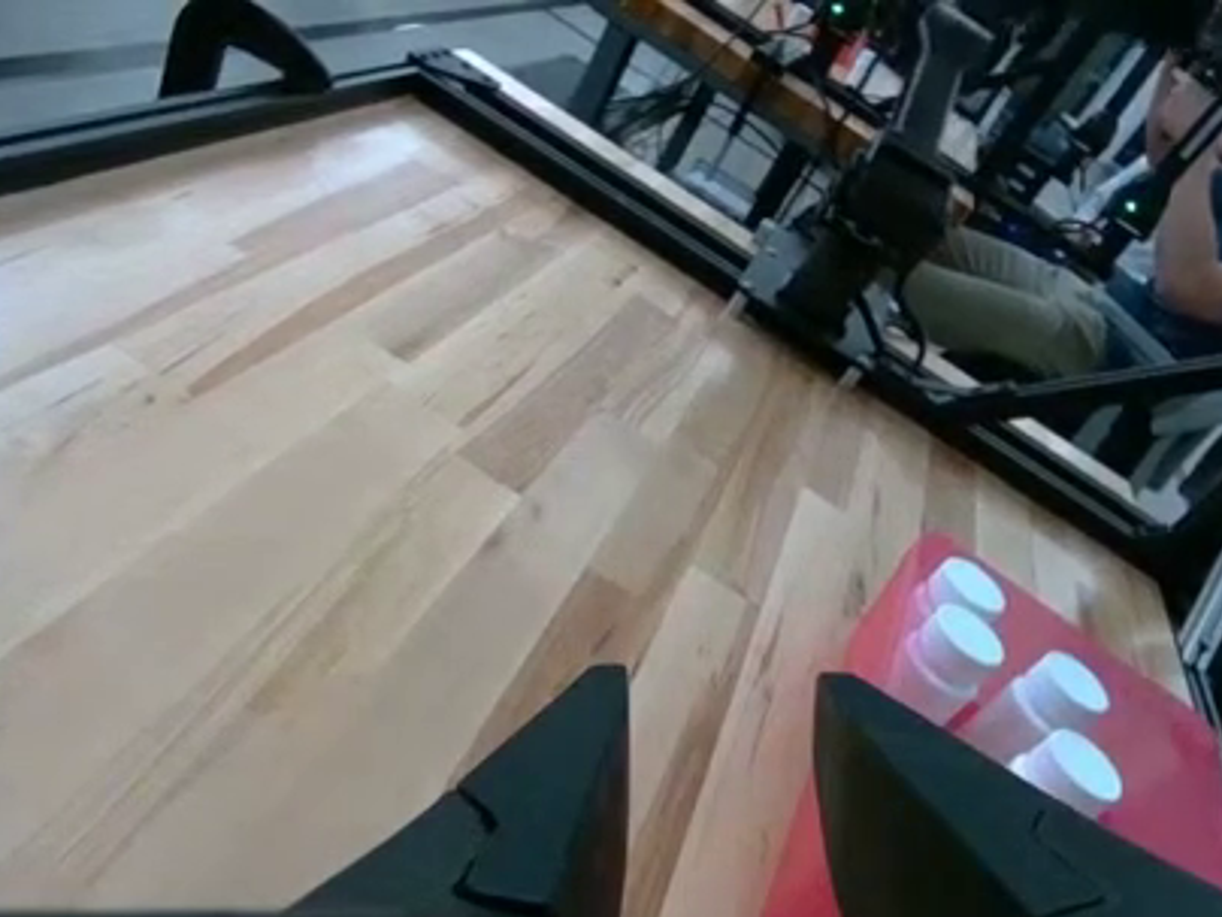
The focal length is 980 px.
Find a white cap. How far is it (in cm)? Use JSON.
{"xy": [1066, 694], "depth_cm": 44.6}
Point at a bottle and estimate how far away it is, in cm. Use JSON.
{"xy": [945, 661], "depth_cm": 43.3}
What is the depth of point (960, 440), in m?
0.801
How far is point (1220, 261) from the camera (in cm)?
203.0
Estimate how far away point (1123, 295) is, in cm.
222.3
